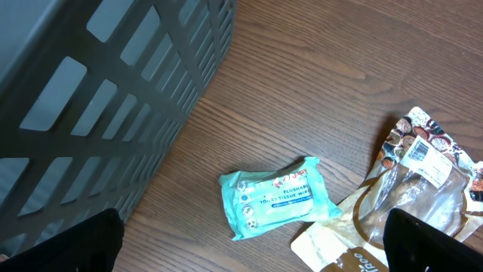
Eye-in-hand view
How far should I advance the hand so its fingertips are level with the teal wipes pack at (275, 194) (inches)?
The teal wipes pack at (275, 194): 5.8 inches.
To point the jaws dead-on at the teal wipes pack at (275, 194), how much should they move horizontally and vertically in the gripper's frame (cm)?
The gripper should go 3.8 centimeters right and 10.6 centimeters down.
